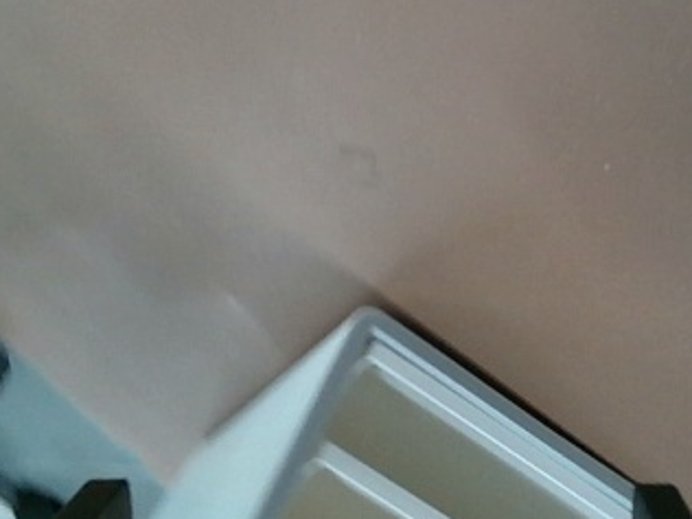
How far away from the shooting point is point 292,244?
49.7cm

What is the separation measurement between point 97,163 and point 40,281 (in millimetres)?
191

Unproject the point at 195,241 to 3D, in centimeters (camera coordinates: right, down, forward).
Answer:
(-9.2, -1.2, 54.4)

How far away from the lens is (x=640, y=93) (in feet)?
1.046

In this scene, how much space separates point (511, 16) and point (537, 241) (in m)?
0.124

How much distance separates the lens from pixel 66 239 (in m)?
0.616

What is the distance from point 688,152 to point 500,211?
0.327ft

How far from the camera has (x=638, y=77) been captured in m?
0.315

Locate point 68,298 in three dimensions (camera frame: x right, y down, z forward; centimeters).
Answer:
(-21.1, 2.9, 68.2)

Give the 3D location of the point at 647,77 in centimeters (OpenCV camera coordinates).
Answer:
(11.6, -7.0, 31.3)

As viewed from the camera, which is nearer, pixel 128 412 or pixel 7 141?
pixel 7 141

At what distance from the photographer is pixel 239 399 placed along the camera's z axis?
0.680 meters

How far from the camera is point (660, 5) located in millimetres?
289

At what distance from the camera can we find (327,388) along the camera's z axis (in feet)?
1.504

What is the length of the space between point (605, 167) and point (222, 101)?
0.197 m

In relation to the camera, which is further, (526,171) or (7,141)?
(7,141)

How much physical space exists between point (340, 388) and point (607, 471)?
0.182 m

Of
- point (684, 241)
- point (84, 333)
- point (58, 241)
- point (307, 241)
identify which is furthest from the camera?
point (84, 333)

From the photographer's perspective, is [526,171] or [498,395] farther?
[498,395]

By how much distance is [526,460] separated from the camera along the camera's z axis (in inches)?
19.81

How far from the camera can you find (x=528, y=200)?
0.388m

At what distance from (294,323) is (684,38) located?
33.1 centimetres

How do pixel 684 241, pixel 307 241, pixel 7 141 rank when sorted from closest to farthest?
1. pixel 684 241
2. pixel 307 241
3. pixel 7 141
